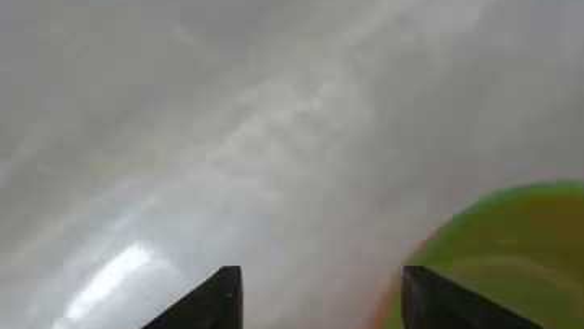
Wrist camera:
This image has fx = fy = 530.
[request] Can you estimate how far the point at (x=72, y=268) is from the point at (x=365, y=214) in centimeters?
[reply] 10.8
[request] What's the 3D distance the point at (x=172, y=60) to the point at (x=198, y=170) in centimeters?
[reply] 4.8
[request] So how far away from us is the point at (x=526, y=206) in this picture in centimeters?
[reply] 16.2
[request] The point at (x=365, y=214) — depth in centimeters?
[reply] 20.1
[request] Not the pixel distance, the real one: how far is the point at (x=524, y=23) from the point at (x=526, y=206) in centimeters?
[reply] 12.3
